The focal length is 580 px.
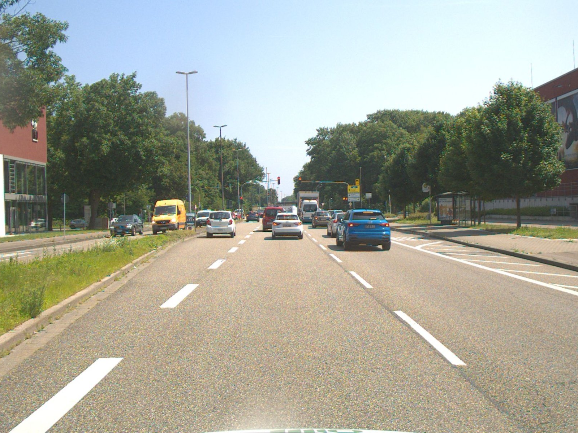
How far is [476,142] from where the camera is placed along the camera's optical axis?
3333 centimetres

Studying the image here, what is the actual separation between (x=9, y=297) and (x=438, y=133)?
4453cm

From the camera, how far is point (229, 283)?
1230 cm

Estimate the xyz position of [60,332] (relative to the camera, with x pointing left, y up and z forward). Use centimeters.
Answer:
(288, -139, 732)

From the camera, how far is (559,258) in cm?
1726

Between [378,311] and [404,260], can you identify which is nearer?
[378,311]

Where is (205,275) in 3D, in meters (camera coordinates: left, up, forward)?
(1.99, -1.34, 13.79)

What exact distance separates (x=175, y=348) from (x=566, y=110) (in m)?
52.5

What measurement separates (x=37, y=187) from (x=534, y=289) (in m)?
59.5

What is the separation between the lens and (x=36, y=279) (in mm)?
9600

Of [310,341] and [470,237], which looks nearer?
[310,341]

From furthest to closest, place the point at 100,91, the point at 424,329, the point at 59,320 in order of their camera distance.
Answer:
the point at 100,91 > the point at 59,320 > the point at 424,329

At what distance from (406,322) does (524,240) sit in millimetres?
18804

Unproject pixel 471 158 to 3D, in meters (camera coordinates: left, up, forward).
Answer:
(-10.62, 3.18, 33.92)

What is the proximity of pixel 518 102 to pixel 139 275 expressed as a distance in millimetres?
26604

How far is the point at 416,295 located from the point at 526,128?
83.5 feet

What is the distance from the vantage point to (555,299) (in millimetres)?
10163

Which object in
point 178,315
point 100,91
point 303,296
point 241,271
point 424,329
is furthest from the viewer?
point 100,91

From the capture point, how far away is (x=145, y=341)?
6753 mm

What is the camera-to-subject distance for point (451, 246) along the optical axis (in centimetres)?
2446

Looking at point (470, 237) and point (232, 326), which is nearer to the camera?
point (232, 326)

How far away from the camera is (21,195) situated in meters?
58.0

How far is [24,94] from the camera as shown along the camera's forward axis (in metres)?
26.6
